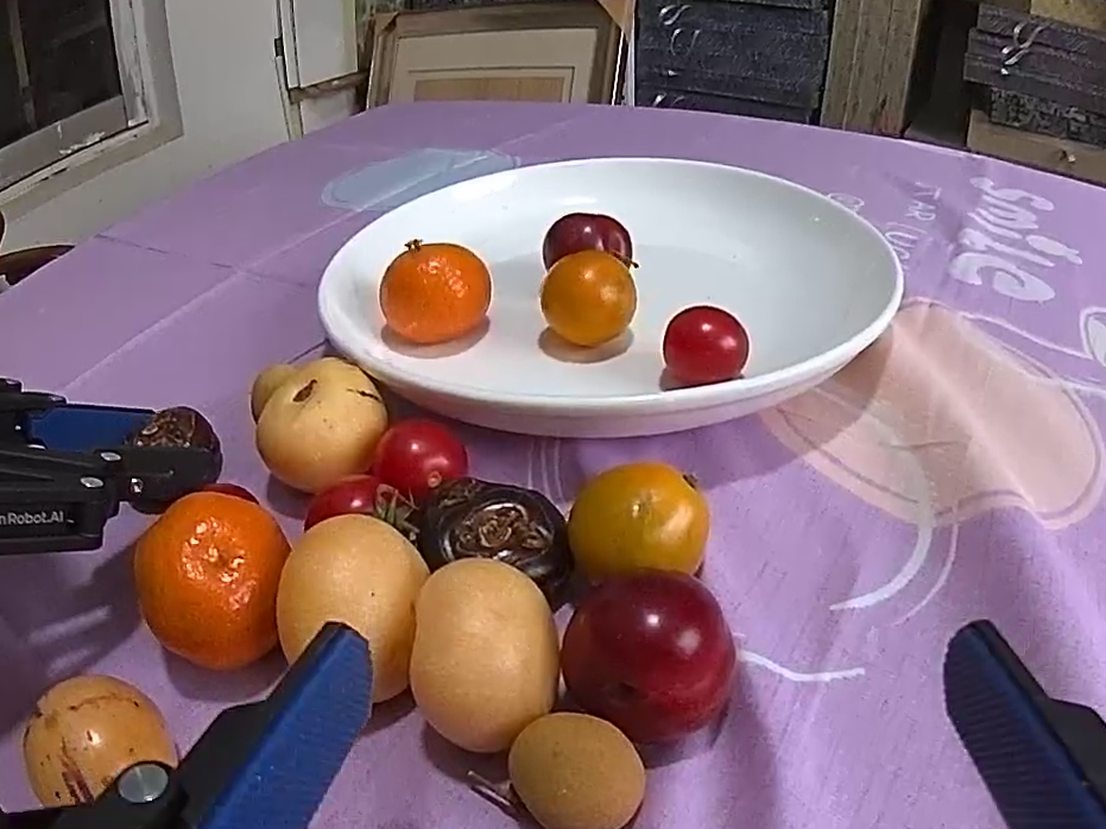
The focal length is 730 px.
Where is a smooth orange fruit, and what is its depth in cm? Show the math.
Location: (588, 298)
Endpoints: (544, 313), (633, 283)
Apparent size = √((633 − 544)² + (313 − 283)²) = 94 px
Physical size ≈ 3.7 cm
Depth = focal length × physical size / apparent size = 730 × 3.7 / 94 = 28.7 cm
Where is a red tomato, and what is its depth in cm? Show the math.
Location: (707, 347)
Endpoints: (663, 345), (749, 345)
Apparent size = 749 − 663 = 86 px
Physical size ≈ 3.1 cm
Depth = focal length × physical size / apparent size = 730 × 3.1 / 86 = 26.3 cm
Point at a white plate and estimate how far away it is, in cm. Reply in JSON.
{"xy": [753, 245], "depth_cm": 37.7}
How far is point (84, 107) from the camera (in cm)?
101.7
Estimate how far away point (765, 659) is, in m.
0.180
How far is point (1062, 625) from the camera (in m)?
0.176
